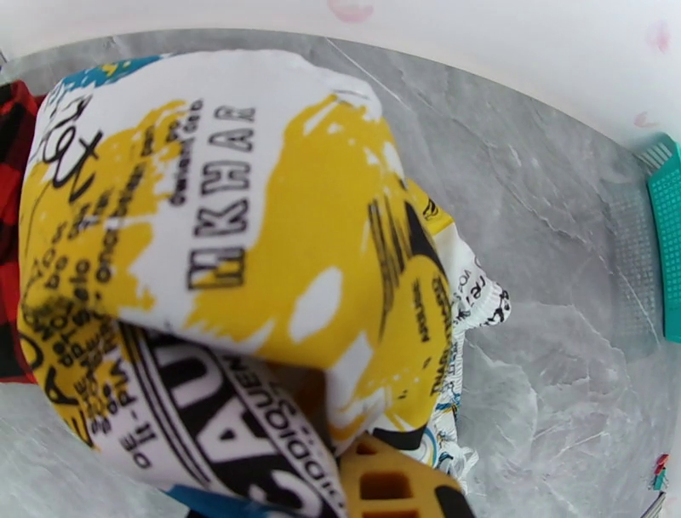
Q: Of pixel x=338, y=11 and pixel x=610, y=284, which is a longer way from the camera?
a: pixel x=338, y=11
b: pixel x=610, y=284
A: b: pixel x=610, y=284
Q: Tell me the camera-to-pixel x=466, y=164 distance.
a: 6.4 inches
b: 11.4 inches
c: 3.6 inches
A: b: 11.4 inches
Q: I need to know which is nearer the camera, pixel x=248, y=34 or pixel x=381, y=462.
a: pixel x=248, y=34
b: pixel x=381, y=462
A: b: pixel x=381, y=462
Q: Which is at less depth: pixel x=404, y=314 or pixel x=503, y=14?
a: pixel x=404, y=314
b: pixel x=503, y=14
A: a: pixel x=404, y=314
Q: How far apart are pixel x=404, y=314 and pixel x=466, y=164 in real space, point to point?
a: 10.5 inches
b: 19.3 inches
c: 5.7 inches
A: a: 10.5 inches
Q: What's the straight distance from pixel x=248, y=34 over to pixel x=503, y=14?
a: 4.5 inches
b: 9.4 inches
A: b: 9.4 inches
